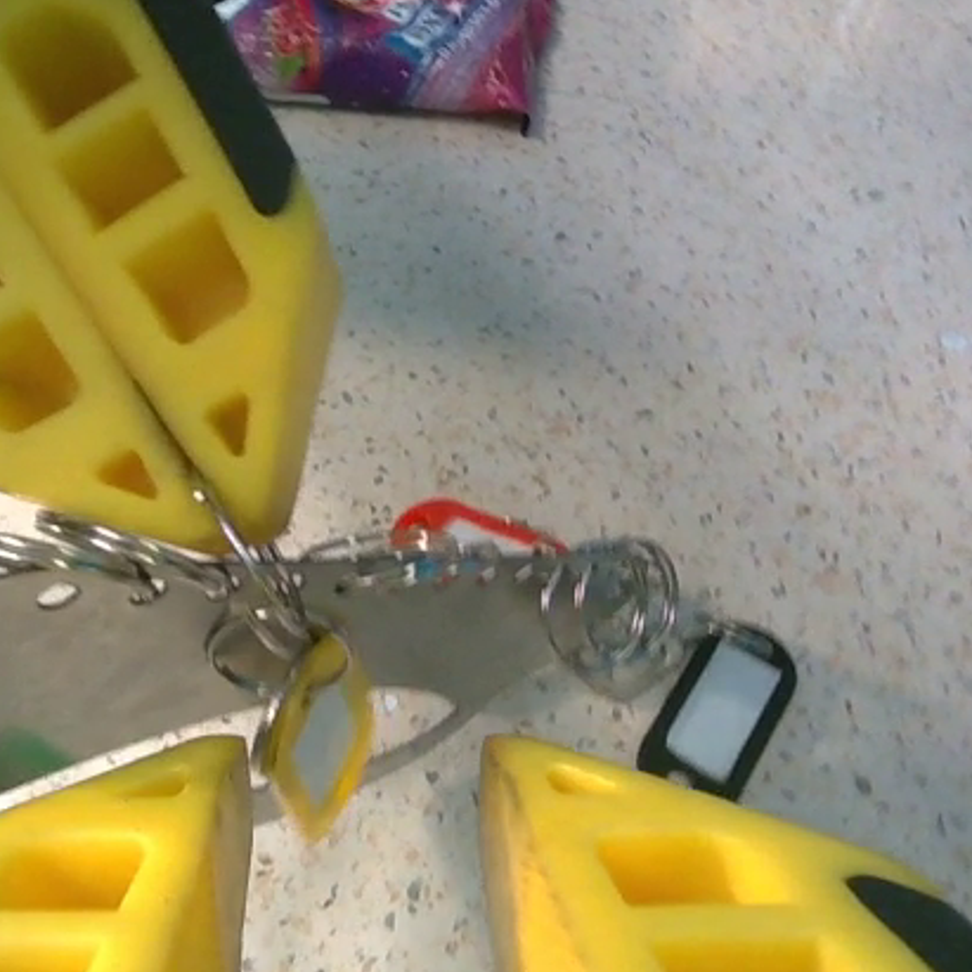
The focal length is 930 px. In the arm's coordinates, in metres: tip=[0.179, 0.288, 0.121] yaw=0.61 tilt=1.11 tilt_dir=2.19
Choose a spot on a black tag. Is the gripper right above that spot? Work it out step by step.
Black tag: pixel (720, 701)
Where the gripper would land: (383, 959)
Gap right in the image ≈ 0.077 m
Gap up in the image ≈ 0.050 m
Image right, in the arm's axes = (cos(yaw), sin(yaw)) = (cos(0.61), sin(0.61)) = (0.820, 0.573)
Image up, in the arm's axes = (-sin(yaw), cos(yaw)) = (-0.573, 0.820)
Move = gap right × image right + gap up × image up = 0.077 × (0.820, 0.573) + 0.050 × (-0.573, 0.820) = (0.034, 0.085) m
Goal = tip + move = (0.179, 0.288) + (0.034, 0.085) = (0.213, 0.373) m
Distance to move = √(0.034² + 0.085²) = 0.092 m
Lined up (within 0.02 m)? 0.092 ≥ 0.02, so no
